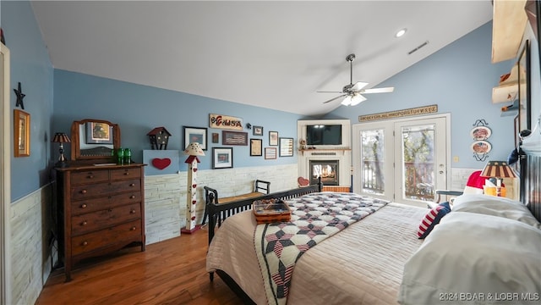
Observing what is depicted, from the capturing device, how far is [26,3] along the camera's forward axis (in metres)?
1.59

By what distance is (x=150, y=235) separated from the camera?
277cm

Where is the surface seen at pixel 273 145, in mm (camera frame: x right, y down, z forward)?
(70, -171, 4605)

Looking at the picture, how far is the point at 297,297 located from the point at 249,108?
353 centimetres

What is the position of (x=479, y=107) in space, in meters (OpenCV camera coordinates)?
(3.42, -0.74, 3.16)

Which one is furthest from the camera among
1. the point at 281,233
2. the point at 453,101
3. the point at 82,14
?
the point at 453,101

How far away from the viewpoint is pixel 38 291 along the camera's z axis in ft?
5.78

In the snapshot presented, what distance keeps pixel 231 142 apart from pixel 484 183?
4.02m

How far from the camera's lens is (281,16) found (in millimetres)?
2221

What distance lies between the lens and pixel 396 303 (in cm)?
83

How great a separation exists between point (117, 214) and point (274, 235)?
207cm

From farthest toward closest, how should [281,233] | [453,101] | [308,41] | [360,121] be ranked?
[360,121]
[453,101]
[308,41]
[281,233]

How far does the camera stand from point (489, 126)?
3.08 m

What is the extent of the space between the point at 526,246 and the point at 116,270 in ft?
10.3

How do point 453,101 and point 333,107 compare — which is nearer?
point 453,101

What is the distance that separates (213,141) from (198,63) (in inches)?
54.1

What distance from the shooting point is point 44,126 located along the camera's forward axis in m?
2.01

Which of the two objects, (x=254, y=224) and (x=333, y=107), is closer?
(x=254, y=224)

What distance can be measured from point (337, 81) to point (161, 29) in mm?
3061

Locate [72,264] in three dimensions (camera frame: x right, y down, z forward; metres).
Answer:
(-2.14, 1.21, 2.09)

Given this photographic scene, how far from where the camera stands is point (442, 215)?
4.75 feet

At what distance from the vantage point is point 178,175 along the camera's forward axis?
310 cm
